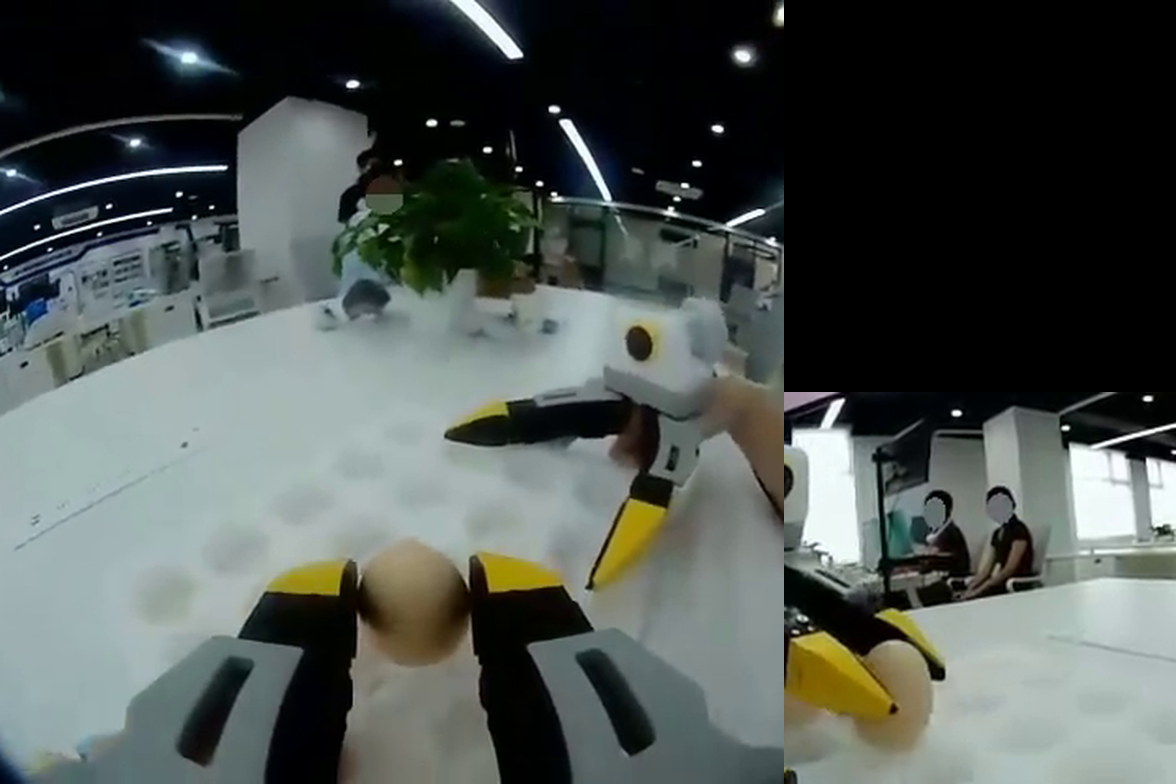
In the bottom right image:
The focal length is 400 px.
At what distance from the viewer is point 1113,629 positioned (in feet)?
1.743

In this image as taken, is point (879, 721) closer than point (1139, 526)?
Yes

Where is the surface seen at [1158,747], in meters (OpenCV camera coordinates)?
(0.078, 0.072, 0.154)

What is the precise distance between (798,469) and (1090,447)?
6.240 metres

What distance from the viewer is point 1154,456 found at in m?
5.853

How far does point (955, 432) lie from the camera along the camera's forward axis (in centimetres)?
526.3

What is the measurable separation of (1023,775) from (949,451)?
5497mm

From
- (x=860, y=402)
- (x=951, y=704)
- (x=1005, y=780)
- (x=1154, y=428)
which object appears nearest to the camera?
(x=1005, y=780)

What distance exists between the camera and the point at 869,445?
4.930 m

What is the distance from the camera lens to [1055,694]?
0.239 meters

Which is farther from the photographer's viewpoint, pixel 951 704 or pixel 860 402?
pixel 860 402

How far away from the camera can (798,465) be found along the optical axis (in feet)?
0.686

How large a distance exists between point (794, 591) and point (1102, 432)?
610.0 centimetres

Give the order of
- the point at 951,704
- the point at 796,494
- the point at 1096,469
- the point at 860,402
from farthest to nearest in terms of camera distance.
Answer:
the point at 1096,469 → the point at 860,402 → the point at 951,704 → the point at 796,494

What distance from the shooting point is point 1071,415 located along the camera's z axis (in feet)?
16.257

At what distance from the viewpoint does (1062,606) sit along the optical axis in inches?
30.65

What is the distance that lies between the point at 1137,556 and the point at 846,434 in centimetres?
391.0

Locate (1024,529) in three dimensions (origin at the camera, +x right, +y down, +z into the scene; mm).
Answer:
(289, -377, 2540)

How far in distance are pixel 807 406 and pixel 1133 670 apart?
2.928ft

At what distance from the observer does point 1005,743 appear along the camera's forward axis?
182 millimetres

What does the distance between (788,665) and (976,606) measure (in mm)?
742

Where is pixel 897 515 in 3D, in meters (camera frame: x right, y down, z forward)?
(-0.443, -0.389, 2.066)
